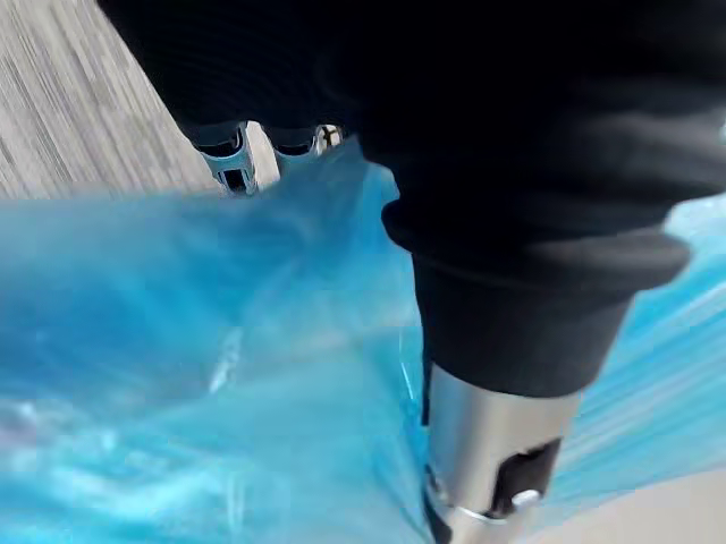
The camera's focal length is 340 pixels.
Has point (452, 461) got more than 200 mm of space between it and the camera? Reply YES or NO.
NO
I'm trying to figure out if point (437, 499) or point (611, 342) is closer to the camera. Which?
point (611, 342)
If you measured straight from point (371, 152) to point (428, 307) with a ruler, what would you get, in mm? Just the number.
32
